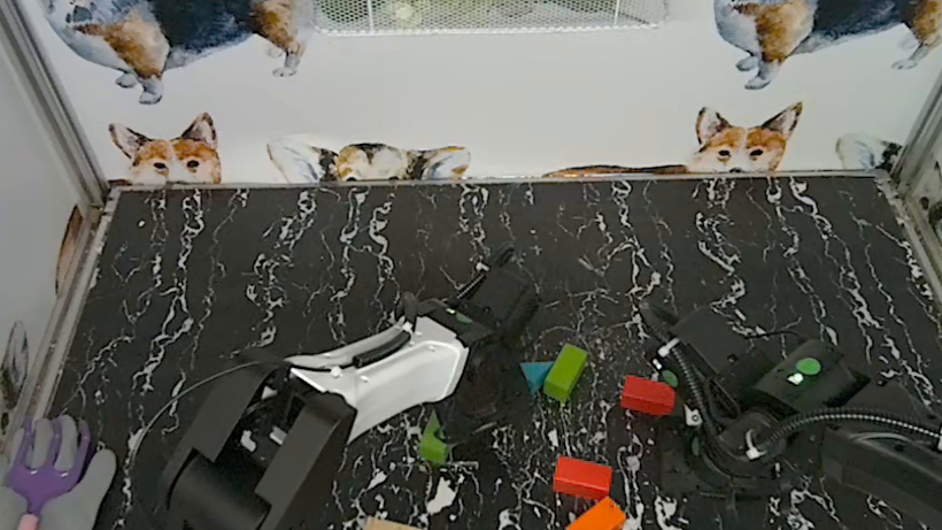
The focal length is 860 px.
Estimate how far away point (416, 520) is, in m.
0.920
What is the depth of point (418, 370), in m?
0.660
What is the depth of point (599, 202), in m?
1.225
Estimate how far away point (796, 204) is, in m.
1.224
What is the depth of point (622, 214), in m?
1.208
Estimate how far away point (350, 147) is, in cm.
126.1
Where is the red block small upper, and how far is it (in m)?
(646, 397), 0.993 m
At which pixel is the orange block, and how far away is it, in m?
(597, 528), 0.888 m
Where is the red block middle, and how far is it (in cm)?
(576, 478), 92.3 cm
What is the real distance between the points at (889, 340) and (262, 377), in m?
0.834
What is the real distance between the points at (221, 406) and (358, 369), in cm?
9.7
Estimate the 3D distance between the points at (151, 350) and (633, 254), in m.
0.635
